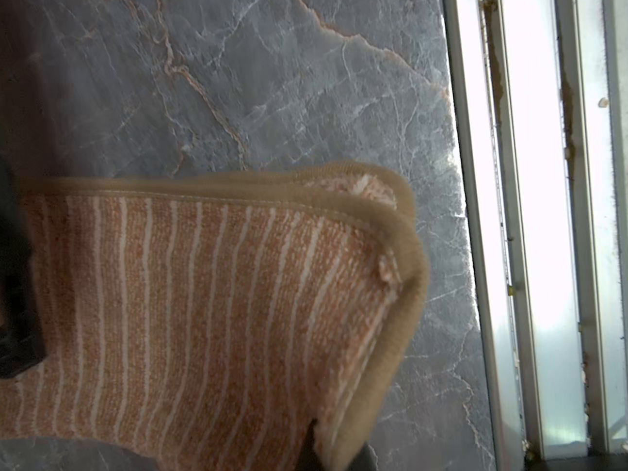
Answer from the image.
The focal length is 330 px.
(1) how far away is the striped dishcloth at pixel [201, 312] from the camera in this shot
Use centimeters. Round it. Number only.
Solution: 15
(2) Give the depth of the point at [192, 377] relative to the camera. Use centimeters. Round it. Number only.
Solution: 15
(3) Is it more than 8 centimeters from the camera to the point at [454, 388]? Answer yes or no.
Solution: Yes
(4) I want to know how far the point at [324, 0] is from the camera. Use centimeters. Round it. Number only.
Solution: 15
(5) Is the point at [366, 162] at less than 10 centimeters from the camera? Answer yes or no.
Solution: No
